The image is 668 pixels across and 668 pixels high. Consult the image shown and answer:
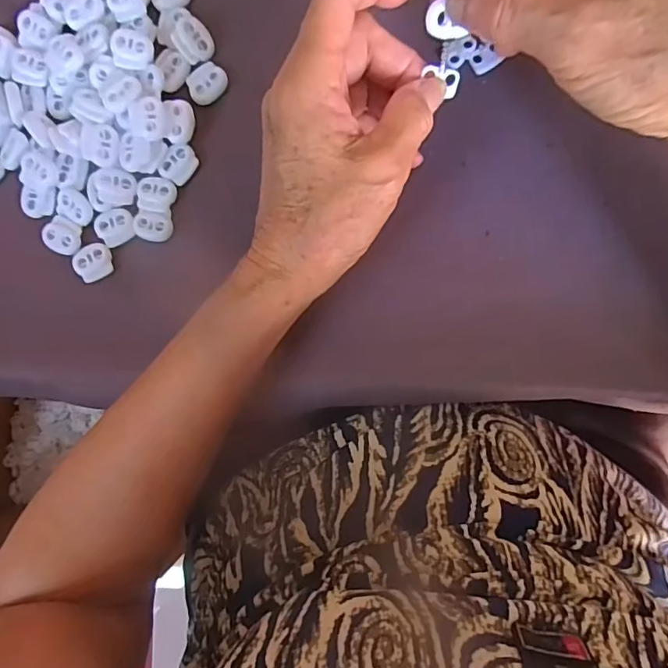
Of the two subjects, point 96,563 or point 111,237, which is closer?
point 96,563

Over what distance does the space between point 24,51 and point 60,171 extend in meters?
0.07

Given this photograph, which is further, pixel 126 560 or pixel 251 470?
pixel 251 470

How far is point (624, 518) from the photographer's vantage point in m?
0.27

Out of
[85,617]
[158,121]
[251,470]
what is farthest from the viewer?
[251,470]

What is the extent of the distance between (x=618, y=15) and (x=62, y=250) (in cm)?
27.9

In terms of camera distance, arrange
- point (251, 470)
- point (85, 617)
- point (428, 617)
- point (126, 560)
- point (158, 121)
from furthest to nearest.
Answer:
point (251, 470) > point (158, 121) > point (126, 560) > point (85, 617) > point (428, 617)

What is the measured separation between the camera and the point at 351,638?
0.18 m

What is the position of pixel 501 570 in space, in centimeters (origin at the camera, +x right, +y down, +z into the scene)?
(7.3, 10.5, 21.9)

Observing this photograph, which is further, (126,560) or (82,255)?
(82,255)

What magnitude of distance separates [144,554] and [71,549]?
37 millimetres

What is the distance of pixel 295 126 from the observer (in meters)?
0.22

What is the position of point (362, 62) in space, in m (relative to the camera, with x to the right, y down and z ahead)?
(0.012, -0.119, 0.245)

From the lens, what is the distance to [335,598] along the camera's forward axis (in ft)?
0.66

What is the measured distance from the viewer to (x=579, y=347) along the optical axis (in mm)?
289

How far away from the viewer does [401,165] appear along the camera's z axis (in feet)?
0.75

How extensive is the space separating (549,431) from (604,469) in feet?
0.12

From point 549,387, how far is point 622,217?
0.314 ft

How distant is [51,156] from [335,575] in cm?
27.2

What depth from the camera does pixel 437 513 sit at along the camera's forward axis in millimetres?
252

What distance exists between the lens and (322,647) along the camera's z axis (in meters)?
0.18

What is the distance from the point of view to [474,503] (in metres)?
0.26

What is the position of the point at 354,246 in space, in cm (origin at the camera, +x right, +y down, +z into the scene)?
(0.9, -3.7, 23.4)
